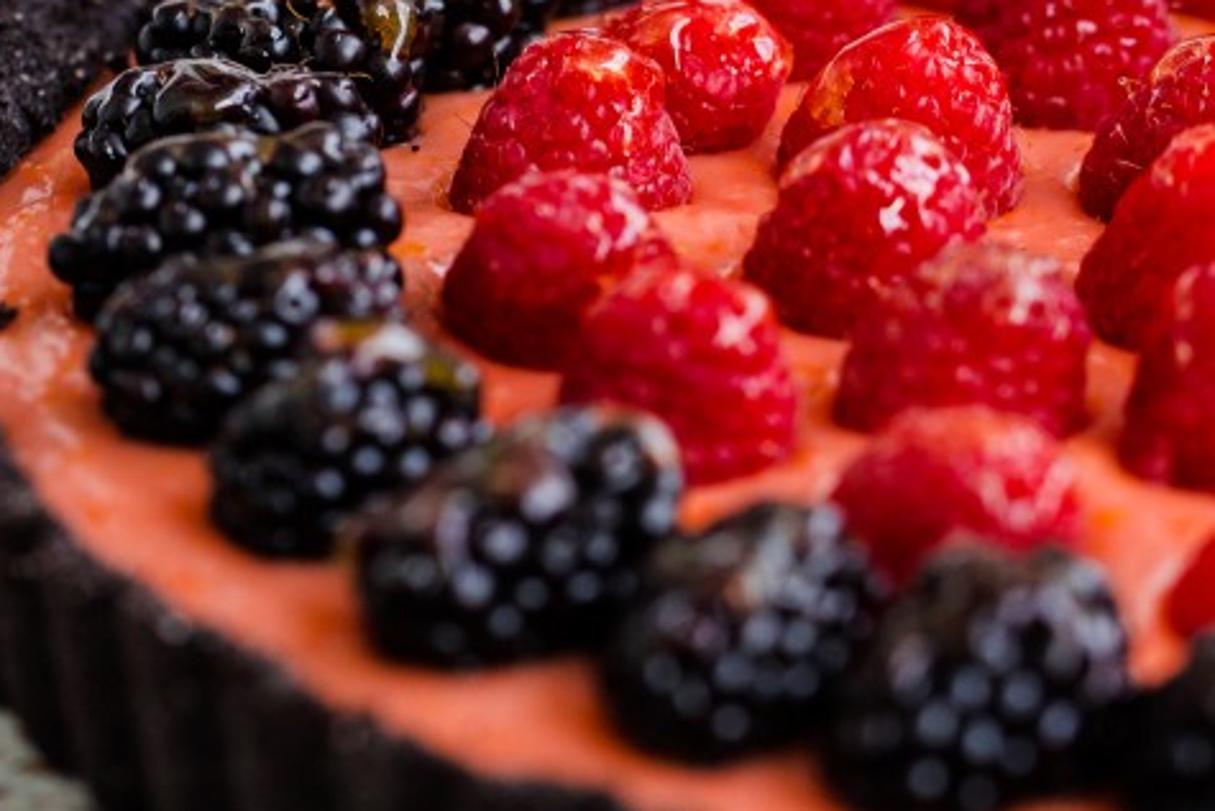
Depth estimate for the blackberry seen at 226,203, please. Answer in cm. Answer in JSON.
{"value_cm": 32.6}
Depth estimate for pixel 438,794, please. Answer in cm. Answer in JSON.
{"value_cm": 27.7}
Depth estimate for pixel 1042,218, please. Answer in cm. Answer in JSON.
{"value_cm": 35.7}
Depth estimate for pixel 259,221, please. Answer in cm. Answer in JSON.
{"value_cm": 32.6}
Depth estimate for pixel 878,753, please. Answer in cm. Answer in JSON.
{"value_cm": 26.8}
